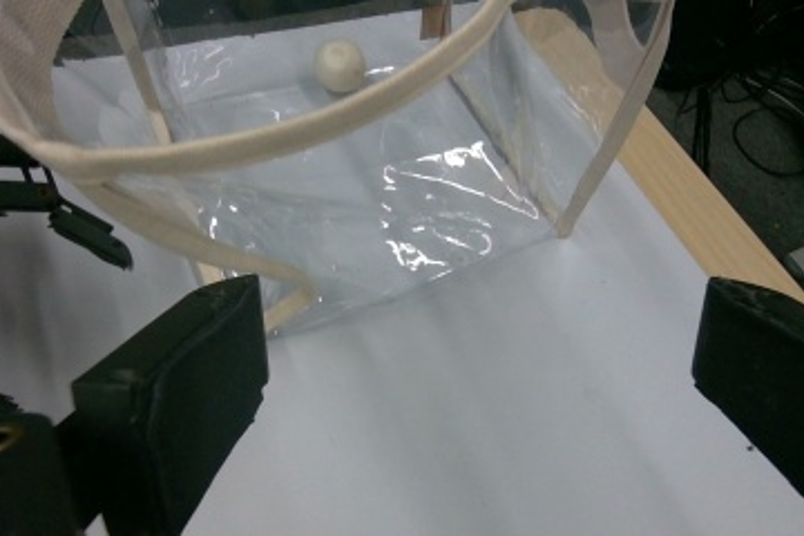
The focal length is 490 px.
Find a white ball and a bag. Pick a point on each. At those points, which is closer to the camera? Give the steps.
White ball: pixel (340, 61), depth ≈ 41.5 cm
Bag: pixel (349, 193), depth ≈ 35.3 cm
Depths: 35.3 < 41.5
Closer: bag
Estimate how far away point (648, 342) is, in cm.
33.4
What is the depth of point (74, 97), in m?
0.348
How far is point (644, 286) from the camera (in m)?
0.356
